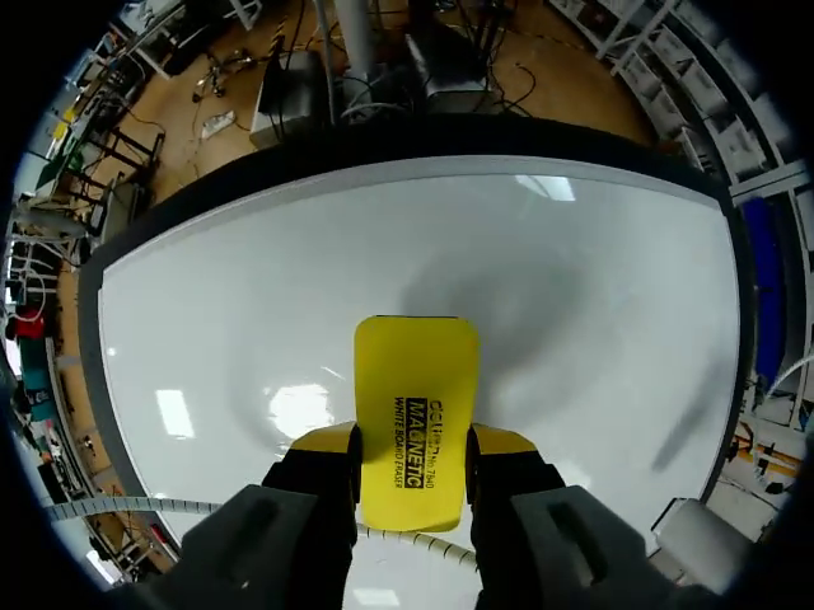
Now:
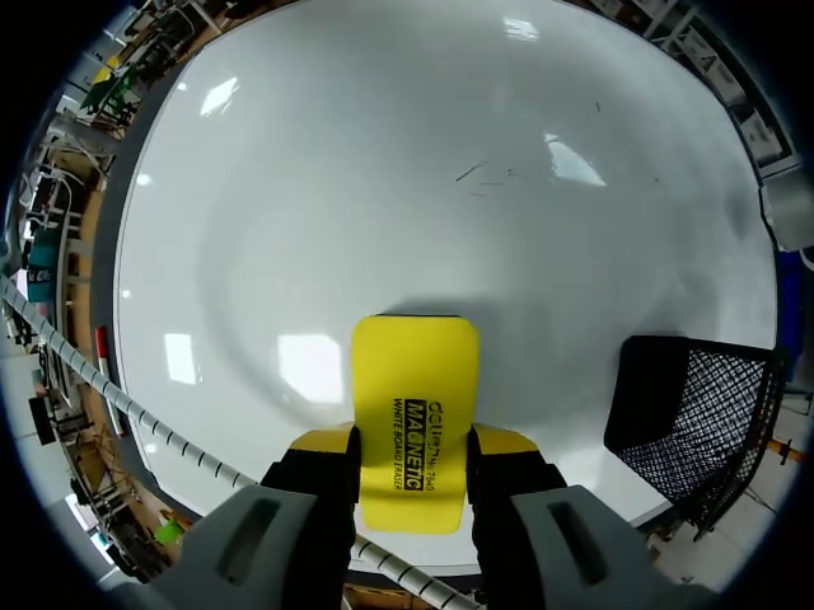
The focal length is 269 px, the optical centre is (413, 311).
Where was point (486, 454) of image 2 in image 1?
on the gripper
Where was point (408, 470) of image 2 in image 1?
moved
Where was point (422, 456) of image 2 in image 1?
moved
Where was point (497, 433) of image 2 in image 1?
on the gripper
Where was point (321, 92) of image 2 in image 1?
hidden
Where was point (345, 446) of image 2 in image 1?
on the gripper
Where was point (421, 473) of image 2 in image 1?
moved
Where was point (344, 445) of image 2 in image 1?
on the gripper
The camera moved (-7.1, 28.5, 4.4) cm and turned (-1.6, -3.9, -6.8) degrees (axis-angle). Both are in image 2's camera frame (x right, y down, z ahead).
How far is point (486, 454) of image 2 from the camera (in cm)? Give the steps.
In image 1: it moves with the camera, so can't triangulate
Depth ≈ 7.5 cm
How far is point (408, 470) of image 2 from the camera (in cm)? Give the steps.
In image 1: it moved, so can't triangulate
Depth ≈ 9.3 cm
